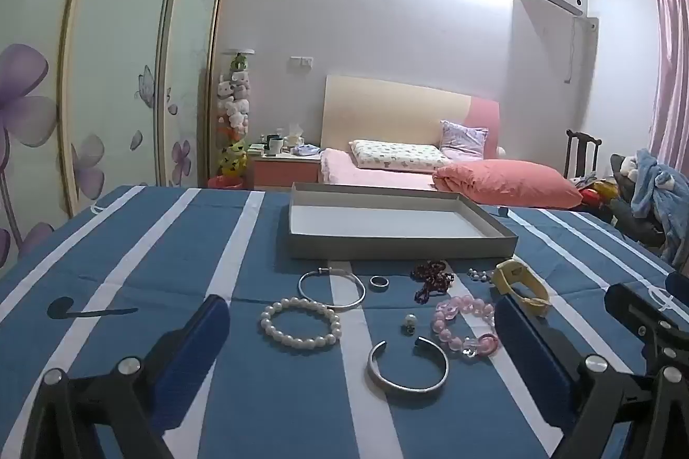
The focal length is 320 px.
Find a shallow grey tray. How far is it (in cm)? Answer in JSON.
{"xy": [396, 245], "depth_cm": 39.9}
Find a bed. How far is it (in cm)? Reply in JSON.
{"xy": [417, 171], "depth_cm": 209.6}
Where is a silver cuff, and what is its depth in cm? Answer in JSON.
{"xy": [408, 367], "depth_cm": 24.1}
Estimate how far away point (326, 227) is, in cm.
48.1
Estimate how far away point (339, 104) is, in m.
2.294
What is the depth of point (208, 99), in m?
2.076
